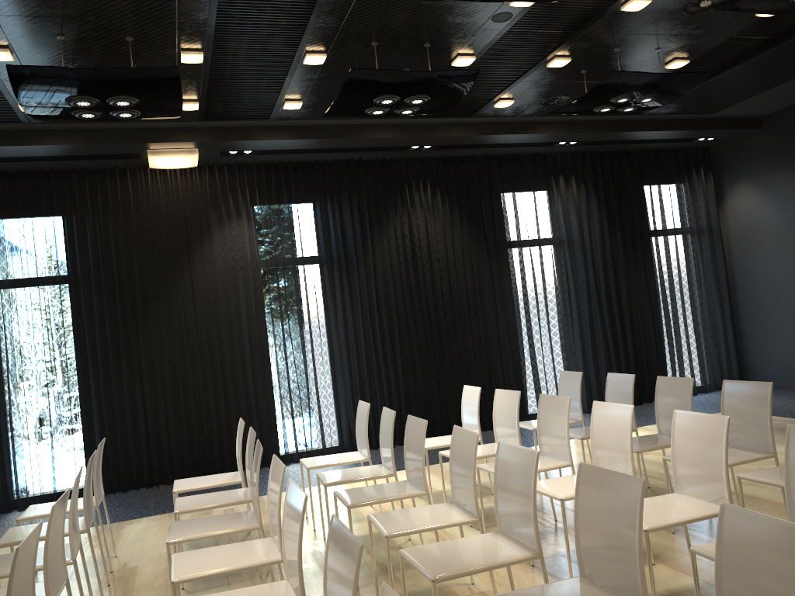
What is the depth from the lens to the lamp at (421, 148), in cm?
822.1
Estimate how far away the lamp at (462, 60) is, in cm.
592.6
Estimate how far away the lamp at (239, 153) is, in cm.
756.2
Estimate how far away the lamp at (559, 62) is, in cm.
622.0
